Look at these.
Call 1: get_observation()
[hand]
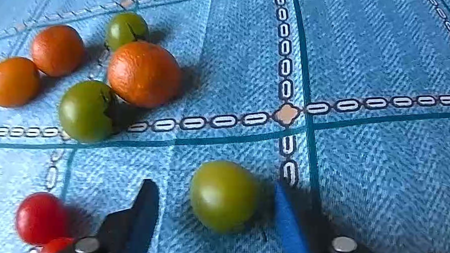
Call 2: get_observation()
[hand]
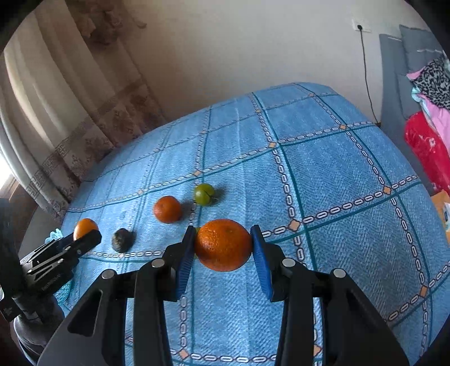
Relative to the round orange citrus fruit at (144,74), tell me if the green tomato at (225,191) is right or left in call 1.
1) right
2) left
1
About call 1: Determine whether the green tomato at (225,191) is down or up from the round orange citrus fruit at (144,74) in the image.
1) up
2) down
2
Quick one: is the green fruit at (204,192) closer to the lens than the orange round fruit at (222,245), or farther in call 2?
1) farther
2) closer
1
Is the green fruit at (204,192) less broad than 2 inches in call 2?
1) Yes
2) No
1
